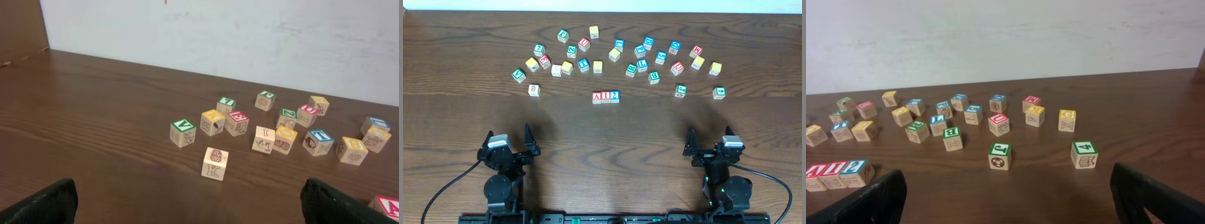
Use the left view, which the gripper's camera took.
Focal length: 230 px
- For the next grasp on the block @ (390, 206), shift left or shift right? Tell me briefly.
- Relative to the end effector, the block @ (390, 206) falls on the right.
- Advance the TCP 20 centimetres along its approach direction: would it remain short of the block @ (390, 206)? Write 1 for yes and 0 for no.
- 0
